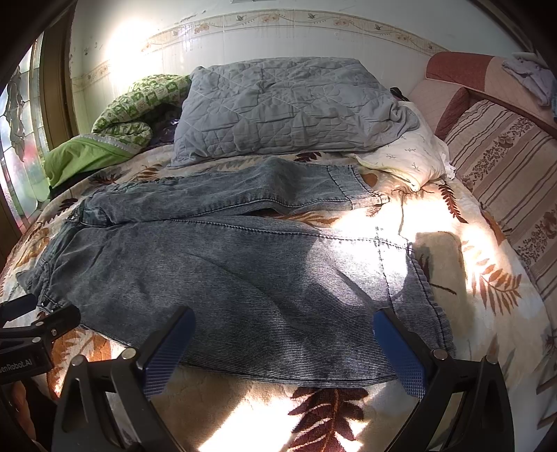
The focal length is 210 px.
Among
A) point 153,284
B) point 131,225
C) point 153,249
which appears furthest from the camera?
point 131,225

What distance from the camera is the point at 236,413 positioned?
0.388ft

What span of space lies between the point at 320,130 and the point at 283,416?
0.507 m

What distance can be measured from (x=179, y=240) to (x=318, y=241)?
0.169 m

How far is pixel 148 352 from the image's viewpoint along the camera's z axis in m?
0.066

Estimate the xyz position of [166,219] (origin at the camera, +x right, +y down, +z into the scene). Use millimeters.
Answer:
(-167, -36, 275)

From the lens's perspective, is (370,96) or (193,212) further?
(370,96)

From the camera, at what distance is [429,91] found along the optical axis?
556 millimetres

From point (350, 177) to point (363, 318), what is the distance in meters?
0.308

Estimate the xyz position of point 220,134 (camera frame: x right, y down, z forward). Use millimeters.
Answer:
(-147, -263, 443)

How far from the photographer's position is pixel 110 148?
1.426 feet

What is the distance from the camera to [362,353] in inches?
5.64

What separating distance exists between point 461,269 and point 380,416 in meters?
0.213

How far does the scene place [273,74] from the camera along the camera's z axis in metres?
0.457

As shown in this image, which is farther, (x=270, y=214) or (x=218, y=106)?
(x=218, y=106)

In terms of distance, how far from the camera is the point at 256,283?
0.202 m

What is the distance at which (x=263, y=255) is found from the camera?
0.232 meters

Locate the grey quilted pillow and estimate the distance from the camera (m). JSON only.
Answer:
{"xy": [285, 108], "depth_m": 0.419}
